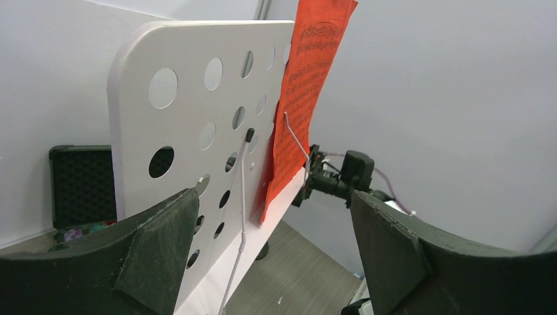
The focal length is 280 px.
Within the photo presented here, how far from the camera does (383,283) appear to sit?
0.333ft

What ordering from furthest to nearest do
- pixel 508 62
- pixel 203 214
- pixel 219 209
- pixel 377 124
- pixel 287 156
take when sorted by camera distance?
pixel 377 124 → pixel 508 62 → pixel 287 156 → pixel 219 209 → pixel 203 214

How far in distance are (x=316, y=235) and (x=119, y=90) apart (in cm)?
101.9

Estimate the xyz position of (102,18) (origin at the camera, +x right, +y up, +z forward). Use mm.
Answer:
(-394, 312, 627)

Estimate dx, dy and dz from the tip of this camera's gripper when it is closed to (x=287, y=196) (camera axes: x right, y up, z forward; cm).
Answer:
(1.8, -4.4, 31.5)

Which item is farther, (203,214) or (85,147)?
(85,147)

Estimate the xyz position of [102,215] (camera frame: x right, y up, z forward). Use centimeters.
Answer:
(-48.1, -15.7, 77.0)

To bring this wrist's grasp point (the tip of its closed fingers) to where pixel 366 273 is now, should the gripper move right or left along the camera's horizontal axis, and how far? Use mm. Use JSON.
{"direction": "right", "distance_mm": 41}

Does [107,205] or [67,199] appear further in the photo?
[107,205]

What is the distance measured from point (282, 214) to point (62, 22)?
593 mm

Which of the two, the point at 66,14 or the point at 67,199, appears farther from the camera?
the point at 67,199

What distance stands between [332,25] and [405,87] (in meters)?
0.523

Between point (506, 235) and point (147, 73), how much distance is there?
94.6 cm

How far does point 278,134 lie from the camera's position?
1.112 feet

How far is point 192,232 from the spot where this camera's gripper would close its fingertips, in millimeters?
44

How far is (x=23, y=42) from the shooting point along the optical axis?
54.2cm

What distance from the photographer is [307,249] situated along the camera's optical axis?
1005mm

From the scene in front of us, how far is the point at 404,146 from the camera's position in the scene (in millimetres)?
835

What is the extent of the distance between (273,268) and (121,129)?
84.4cm

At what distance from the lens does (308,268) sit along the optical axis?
36.62 inches

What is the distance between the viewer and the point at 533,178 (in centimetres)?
69.5

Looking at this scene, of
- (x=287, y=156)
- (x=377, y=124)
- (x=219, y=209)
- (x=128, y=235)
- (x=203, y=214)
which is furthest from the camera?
(x=377, y=124)

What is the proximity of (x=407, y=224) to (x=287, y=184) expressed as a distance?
0.394m

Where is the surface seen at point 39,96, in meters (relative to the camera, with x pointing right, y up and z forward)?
(-0.514, 0.132, 0.603)

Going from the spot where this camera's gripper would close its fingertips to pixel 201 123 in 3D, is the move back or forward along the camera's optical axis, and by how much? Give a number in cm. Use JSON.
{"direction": "forward", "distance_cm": 3.0}

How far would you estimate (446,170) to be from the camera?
2.596ft

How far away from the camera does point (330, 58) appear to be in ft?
1.427
